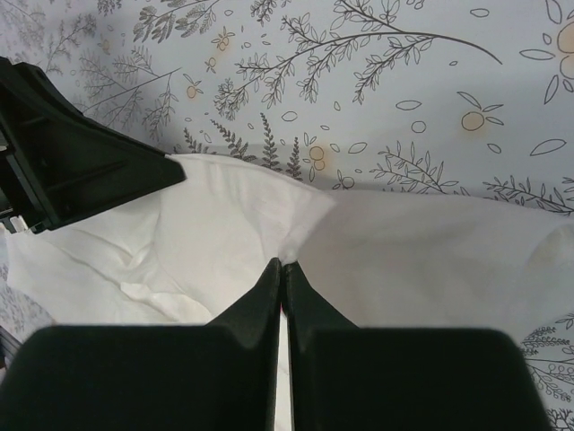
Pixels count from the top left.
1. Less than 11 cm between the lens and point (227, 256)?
no
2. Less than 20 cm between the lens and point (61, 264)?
no
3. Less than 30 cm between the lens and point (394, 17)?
yes
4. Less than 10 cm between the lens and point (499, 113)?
no
